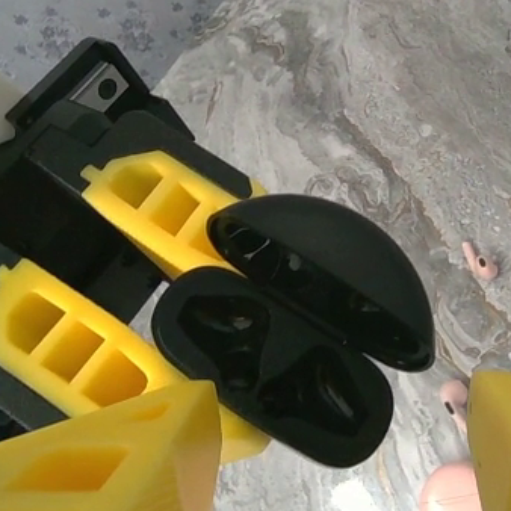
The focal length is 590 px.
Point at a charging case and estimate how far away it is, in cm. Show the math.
Position in the image: (322, 298)
Endpoints: (240, 414), (366, 220)
Size in pixels = sqrt((366 - 240)^2 + (414 - 220)^2) = 231 px
True size ≈ 4.1 cm
Depth = focal length * true size / size in pixels = 590 * 4.1 / 231 = 10.5 cm
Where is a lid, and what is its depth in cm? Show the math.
Position in the image: (349, 280)
Endpoints: (242, 201), (433, 337)
Size in pixels = sqrt((433 - 242)^2 + (337 - 201)^2) = 234 px
True size ≈ 4.1 cm
Depth = focal length * true size / size in pixels = 590 * 4.1 / 234 = 10.3 cm
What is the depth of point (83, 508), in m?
0.058
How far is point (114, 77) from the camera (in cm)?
17.1
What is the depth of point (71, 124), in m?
0.144
